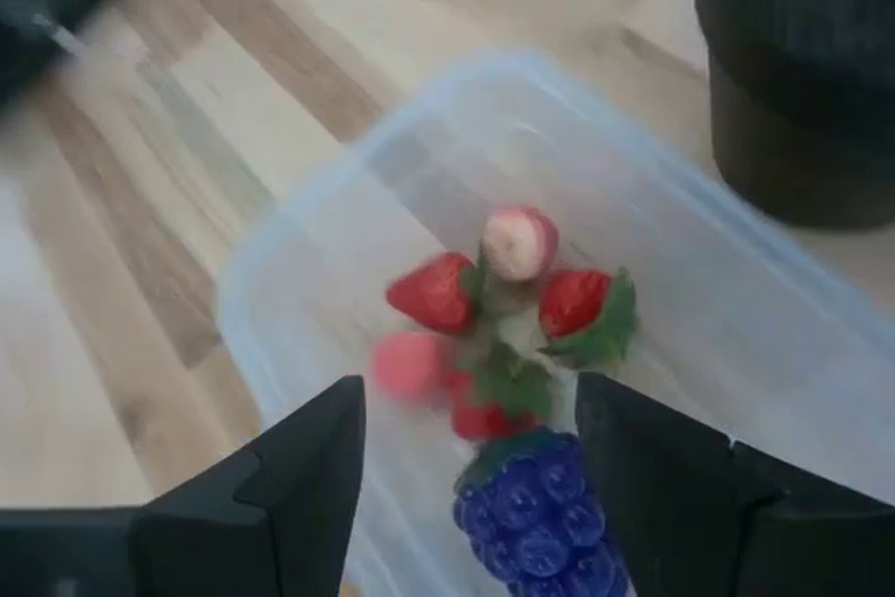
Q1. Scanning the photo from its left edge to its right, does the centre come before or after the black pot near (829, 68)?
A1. before

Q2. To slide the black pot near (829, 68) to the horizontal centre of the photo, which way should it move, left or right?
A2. left

